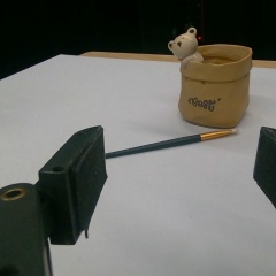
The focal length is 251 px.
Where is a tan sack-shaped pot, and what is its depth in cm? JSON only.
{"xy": [215, 85], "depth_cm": 25.9}
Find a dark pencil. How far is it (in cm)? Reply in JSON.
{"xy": [170, 143], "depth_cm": 27.4}
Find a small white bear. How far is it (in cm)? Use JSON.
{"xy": [184, 45], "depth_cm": 25.7}
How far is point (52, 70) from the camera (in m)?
0.566
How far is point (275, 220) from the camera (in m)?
0.185
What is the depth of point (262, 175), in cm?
9.6
